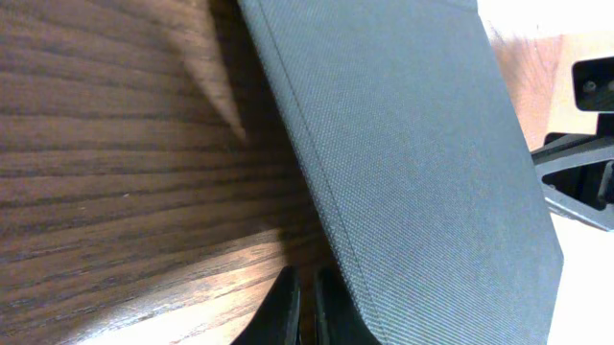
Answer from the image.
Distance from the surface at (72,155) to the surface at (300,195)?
0.078 m.
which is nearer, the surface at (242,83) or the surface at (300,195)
The surface at (242,83).
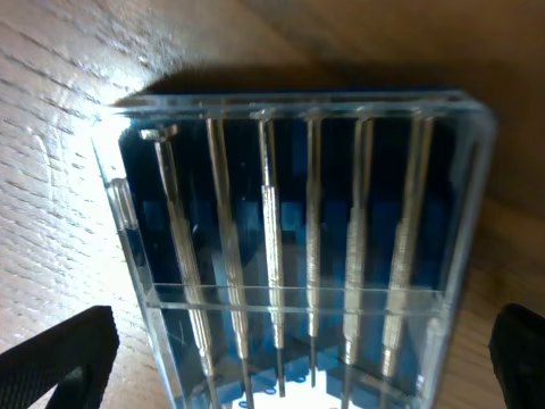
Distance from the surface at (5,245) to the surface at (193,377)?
0.064 m.
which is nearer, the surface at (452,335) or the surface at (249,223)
The surface at (249,223).
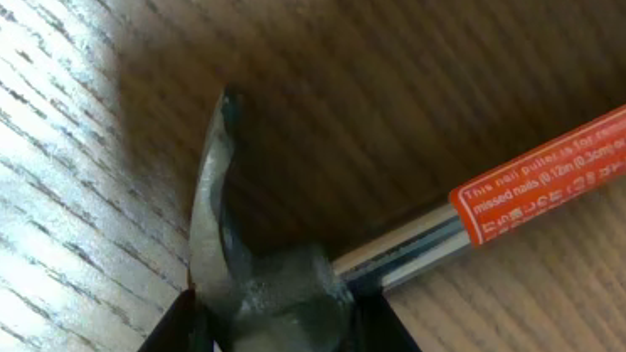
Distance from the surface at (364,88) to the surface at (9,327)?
0.074 m.
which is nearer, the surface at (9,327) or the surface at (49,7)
The surface at (49,7).
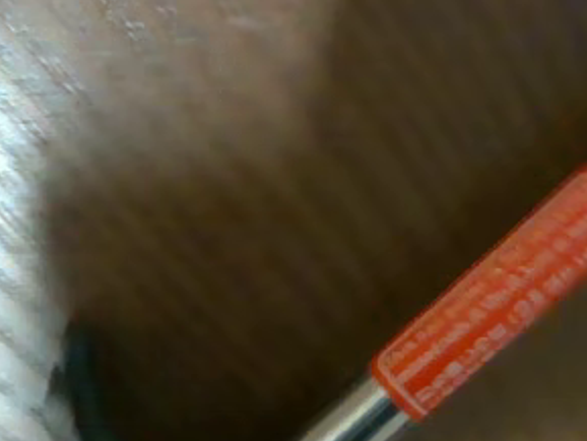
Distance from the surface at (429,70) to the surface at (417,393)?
0.040 m.
